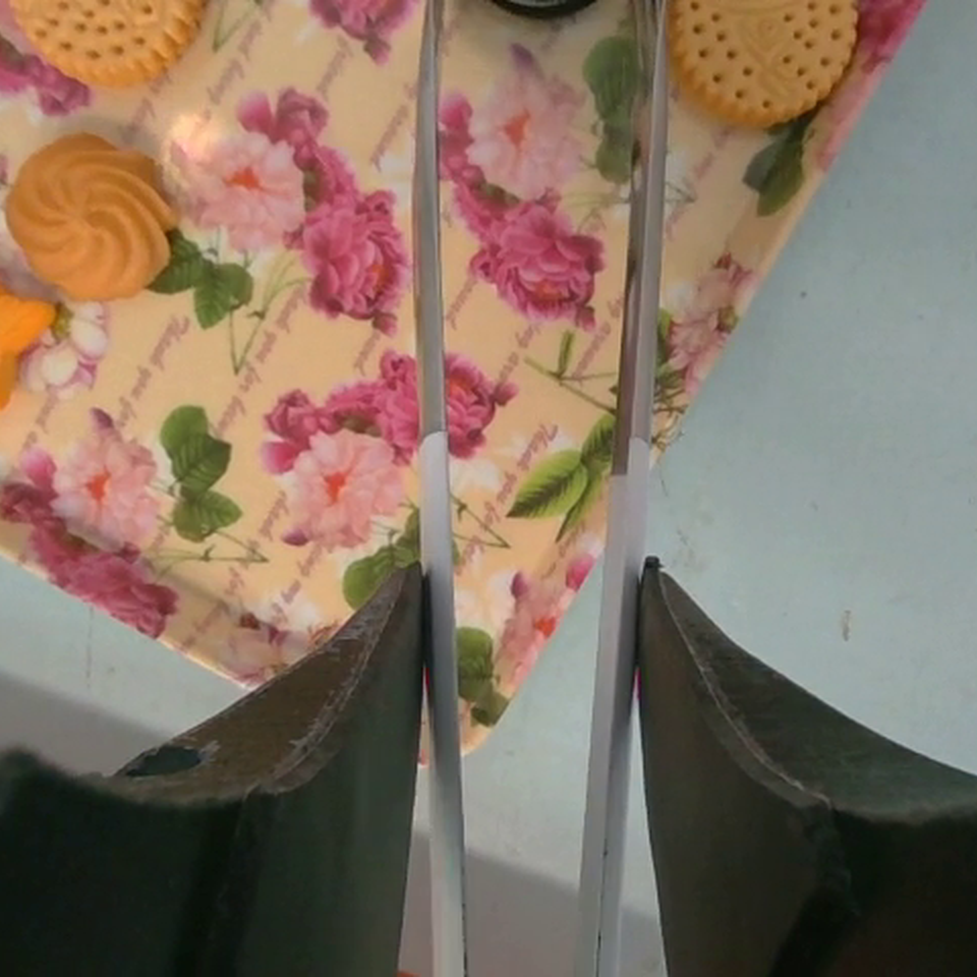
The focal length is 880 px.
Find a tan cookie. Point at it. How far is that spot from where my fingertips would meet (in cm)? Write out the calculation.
Where the fingertips would meet: pixel (532, 588), depth ≈ 14.9 cm
Tan cookie: pixel (760, 51), depth ≈ 22.1 cm
Ahead = object depth - fingertip depth = 22.1 - 14.9 = 7.2 cm
Right of the fingertips ≈ 5.7 cm
Down from the fingertips ≈ -12.7 cm
Distance = √(ahead² + right² + down²) = √(7.2² + 5.7² + (-12.7)²) = 15.7 cm
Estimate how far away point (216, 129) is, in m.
0.229
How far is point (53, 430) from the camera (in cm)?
23.9
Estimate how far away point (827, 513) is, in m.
0.248
